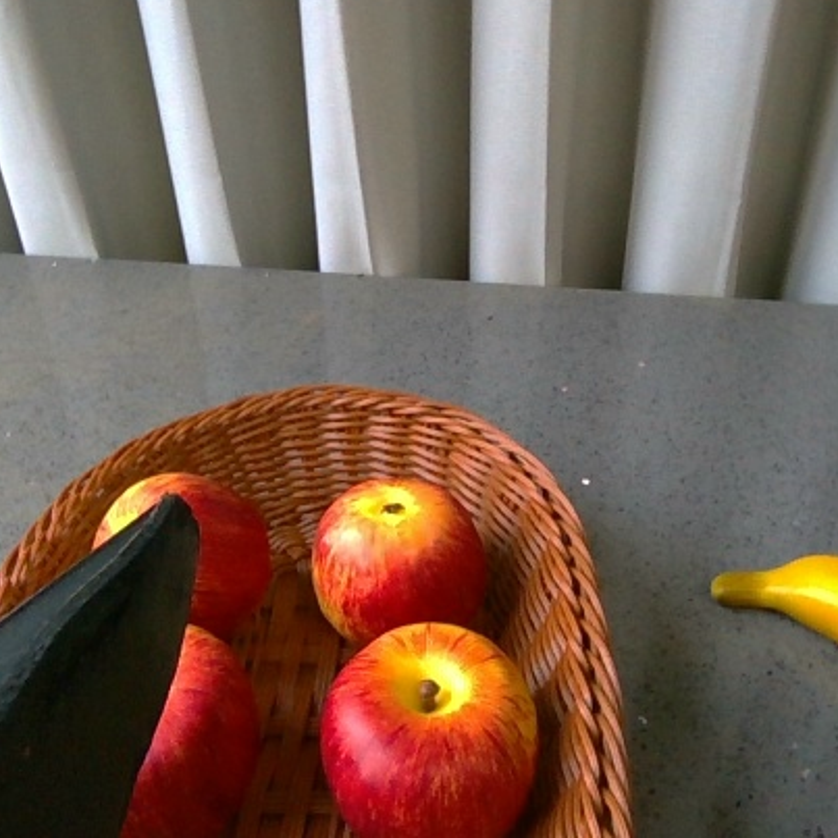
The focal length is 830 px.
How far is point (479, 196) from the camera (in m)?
0.645
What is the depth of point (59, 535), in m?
0.347
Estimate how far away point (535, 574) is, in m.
0.344
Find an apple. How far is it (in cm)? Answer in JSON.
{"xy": [431, 722], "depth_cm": 25.3}
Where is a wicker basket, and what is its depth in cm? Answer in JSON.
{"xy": [292, 448], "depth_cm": 42.5}
